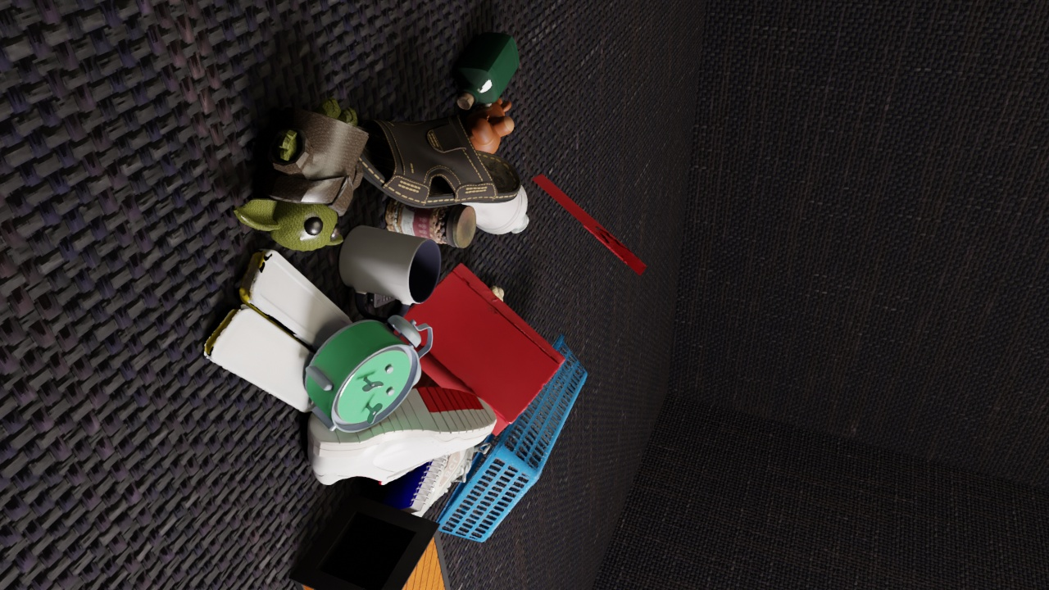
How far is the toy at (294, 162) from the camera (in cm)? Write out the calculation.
Edges: (350, 108), (277, 243)
True size across the line of sight ≈ 15.5 cm
Size in the image = √((350 − 277)² + (243 − 108)²) = 153 px
Focal length ≈ 750 px
Distance from the camera = focal length × true size ÷ size in the image = 750 × 15.5 ÷ 153 = 76.0 cm
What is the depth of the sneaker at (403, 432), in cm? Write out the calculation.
Edges: (308, 459), (493, 412)
True size across the line of sight ≈ 24.2 cm
Size in the image = √((493 − 308)² + (459 − 412)²) = 191 px
Distance from the camera = focal length × true size ÷ size in the image = 750 × 24.2 ÷ 191 = 95.0 cm
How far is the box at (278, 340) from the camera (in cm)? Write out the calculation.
Edges: (303, 275), (246, 381)
True size across the line of sight ≈ 13.1 cm
Size in the image = √((303 − 246)² + (381 − 275)²) = 120 px
Distance from the camera = focal length × true size ÷ size in the image = 750 × 13.1 ÷ 120 = 81.9 cm
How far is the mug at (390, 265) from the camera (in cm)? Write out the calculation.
Edges: (339, 255), (439, 277)
True size across the line of sight ≈ 12.4 cm
Size in the image = √((439 − 339)² + (277 − 255)²) = 102 px
Distance from the camera = focal length × true size ÷ size in the image = 750 × 12.4 ÷ 102 = 91.2 cm
